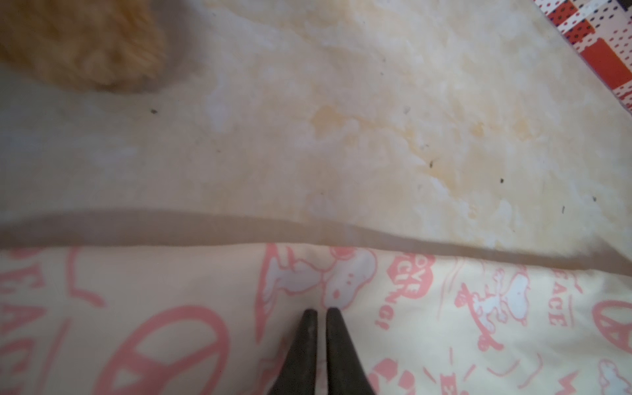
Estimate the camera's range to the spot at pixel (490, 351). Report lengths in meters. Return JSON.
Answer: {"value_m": 0.124}
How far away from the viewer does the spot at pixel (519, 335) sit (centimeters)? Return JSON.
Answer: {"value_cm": 13.0}
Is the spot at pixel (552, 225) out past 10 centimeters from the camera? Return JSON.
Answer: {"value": true}
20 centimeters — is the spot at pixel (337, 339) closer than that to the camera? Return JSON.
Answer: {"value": true}
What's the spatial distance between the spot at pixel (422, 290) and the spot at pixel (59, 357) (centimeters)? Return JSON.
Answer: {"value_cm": 13.8}
